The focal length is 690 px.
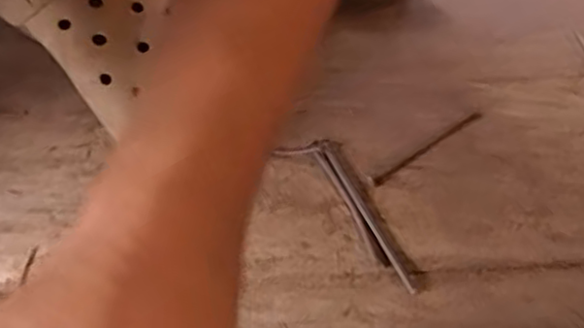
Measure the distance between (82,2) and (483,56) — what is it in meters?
0.28

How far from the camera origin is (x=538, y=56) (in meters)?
0.48

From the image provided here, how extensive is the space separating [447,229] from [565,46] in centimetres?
16.5

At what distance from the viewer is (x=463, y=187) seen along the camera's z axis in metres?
0.45

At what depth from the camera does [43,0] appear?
422 millimetres

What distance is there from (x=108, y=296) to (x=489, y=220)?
343 mm

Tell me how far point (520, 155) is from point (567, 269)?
0.259ft

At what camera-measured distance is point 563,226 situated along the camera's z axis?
43.7cm

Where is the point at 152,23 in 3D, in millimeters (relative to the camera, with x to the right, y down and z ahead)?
(-87, -90, 443)

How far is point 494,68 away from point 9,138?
348 millimetres

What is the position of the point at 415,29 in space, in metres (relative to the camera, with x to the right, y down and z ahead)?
(0.094, -0.102, 0.508)

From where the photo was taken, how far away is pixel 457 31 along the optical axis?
0.50 metres

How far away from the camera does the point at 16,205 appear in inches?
19.10

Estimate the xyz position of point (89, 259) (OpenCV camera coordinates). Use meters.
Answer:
(-0.040, 0.019, 0.147)

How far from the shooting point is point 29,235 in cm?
47.7

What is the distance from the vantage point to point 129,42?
43.5 cm

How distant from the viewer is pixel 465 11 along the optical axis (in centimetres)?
50.4

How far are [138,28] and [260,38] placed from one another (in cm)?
25.2
